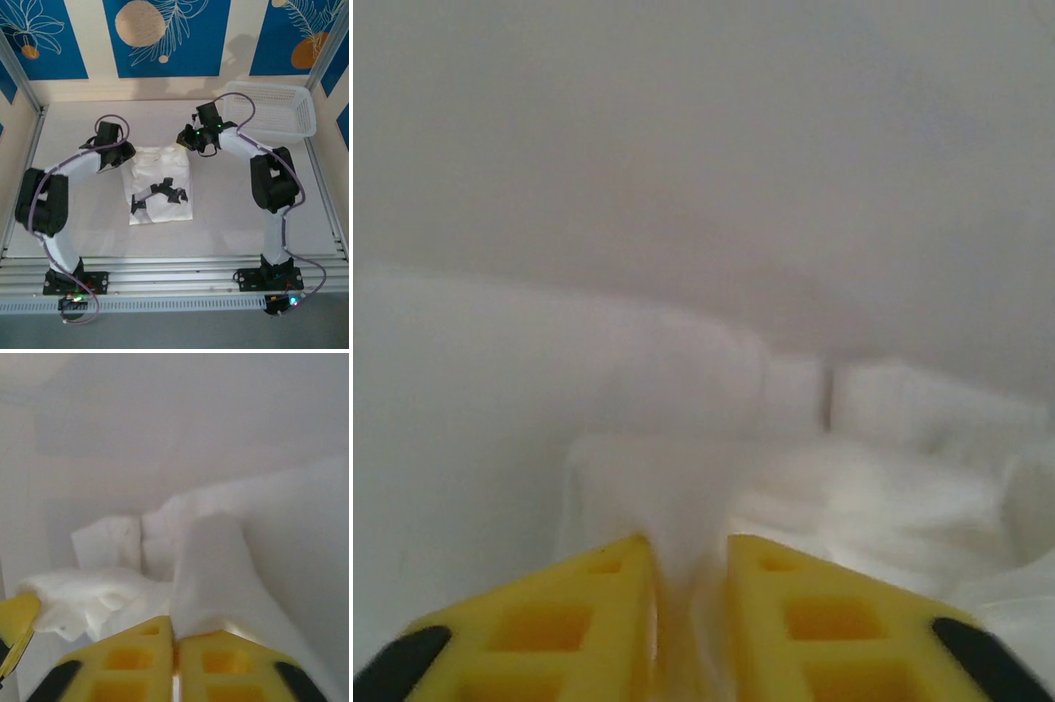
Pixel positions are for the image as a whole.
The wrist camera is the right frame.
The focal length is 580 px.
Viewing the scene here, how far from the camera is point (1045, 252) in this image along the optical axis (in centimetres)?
29.0

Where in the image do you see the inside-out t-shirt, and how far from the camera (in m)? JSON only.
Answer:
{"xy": [900, 483], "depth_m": 0.183}

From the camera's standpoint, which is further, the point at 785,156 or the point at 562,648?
the point at 785,156

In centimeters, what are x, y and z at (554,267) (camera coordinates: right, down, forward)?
(-4.1, -2.3, 15.4)

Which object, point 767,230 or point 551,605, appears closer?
point 551,605

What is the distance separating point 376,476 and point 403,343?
32mm

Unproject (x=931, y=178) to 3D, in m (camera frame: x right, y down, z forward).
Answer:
(0.094, -0.072, 0.241)

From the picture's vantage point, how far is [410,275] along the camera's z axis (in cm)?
13.5

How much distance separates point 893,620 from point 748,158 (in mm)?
156

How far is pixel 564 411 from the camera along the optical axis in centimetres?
15.5

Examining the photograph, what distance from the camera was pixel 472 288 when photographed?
142 millimetres

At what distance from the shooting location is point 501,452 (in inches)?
5.76

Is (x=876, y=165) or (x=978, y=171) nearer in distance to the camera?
(x=876, y=165)

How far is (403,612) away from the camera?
133 mm

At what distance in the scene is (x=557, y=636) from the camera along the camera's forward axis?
0.236 feet

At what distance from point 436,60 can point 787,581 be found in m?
0.142

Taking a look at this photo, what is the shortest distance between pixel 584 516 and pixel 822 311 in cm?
10.9

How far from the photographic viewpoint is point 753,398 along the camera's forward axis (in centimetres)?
19.1
